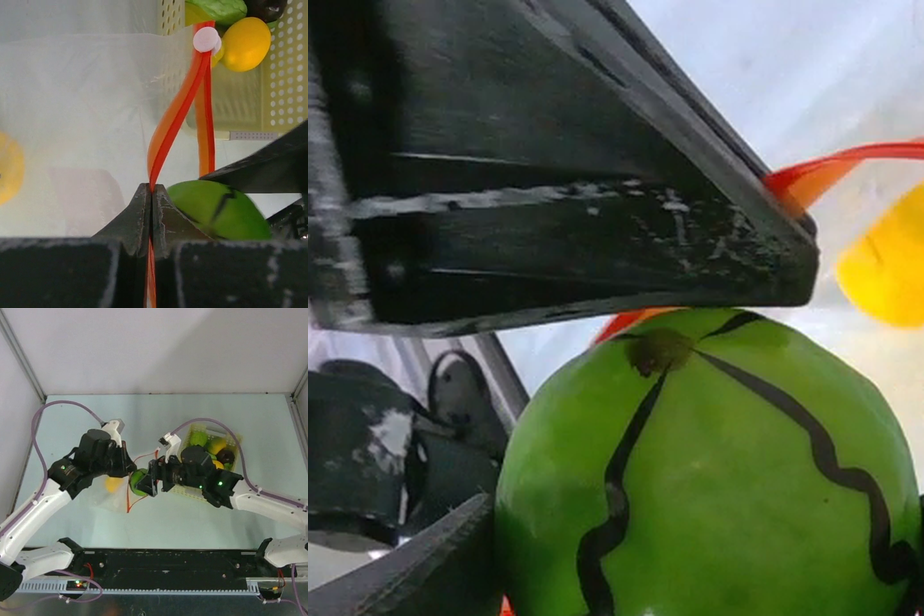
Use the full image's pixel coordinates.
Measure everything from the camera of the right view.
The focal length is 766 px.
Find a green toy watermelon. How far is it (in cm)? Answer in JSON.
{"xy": [711, 526], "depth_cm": 11.1}
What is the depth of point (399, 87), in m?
0.111
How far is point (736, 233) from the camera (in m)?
0.131
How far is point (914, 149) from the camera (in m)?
0.371
